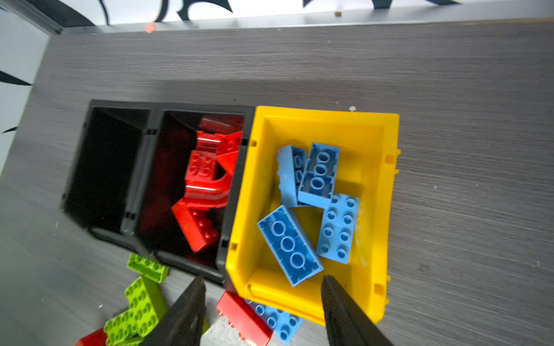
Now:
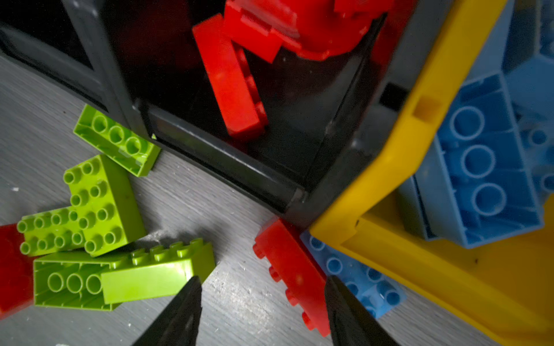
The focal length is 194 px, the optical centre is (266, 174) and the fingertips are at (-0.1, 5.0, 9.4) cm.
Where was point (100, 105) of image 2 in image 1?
[138, 253]
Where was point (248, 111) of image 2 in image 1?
[199, 240]
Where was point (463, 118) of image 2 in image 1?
[276, 226]
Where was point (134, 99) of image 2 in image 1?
[150, 251]
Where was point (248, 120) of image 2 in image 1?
[201, 244]
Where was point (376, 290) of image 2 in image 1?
[285, 319]
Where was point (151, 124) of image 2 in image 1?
[159, 258]
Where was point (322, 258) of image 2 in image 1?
[253, 307]
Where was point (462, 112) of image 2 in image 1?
[275, 224]
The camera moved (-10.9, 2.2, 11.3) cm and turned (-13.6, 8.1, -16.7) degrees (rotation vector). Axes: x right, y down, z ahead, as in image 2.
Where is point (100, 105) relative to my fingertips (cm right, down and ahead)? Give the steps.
Match in image 1: (138, 253)
Lens distortion: small, but non-square pixels can throw off triangulation
Depth by eye ≈ 12.1 cm
Right of the camera ≈ -10.3 cm
Down from the camera ≈ -4.0 cm
From the fingertips = (right, down, depth) − fingertips = (-10.3, -4.0, 12.1) − (-0.1, 5.0, 9.4) = (-10.2, -9.0, 2.7) cm
Between the fingers? no
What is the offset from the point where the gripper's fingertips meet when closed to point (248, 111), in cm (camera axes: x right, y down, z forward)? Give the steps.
Match in image 1: (199, 240)
Lens distortion: small
Corrected for the turn = (199, 240) rotated by (13.6, -8.1, 16.7) degrees = (160, 169)
Shift in x = 160 − 248 = -88 px
Pixels from centre = 160 − 266 = -106 px
Depth = (focal length × move right − pixels from centre × move ahead) ÷ shift = (194 × (-10.9) − (-106) × 11.3) ÷ (-88) = (-2114.6 − (-1197.8)) ÷ (-88) = -916.8 ÷ (-88) = 10.4 cm
Right of the camera ≈ -1.0 cm
Down from the camera ≈ -3.1 cm
From the fingertips = (right, down, depth) − fingertips = (-1.0, -3.1, 10.4) − (-0.1, 5.0, 9.4) = (-0.9, -8.1, 1.0) cm
Between the fingers? no
